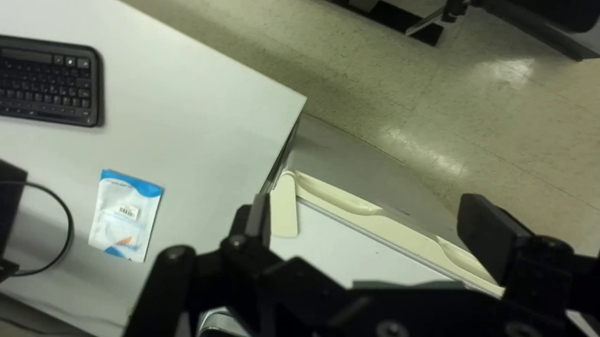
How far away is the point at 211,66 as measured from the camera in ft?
2.351

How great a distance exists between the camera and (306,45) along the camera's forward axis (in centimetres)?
146.2

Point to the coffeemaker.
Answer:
(222, 324)

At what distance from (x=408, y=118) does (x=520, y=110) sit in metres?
0.462

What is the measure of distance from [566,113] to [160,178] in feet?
5.289

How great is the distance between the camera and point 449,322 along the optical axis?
0.085m

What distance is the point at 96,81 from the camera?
713 millimetres

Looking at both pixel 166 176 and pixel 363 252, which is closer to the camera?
pixel 363 252

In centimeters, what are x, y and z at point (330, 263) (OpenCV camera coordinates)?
(5.6, 17.5, 64.5)

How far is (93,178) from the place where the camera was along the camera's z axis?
2.624 ft

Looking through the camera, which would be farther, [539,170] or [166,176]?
[539,170]

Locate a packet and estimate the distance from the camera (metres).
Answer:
(126,215), 0.820 metres

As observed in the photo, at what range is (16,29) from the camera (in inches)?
28.00

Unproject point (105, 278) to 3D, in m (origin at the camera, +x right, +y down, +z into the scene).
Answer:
(-0.495, 0.275, 0.872)

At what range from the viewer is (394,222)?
613mm

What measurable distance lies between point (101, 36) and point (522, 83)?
1.525 metres

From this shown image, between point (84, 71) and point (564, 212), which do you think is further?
point (564, 212)

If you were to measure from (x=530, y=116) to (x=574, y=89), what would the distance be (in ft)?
0.625

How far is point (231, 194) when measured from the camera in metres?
0.784
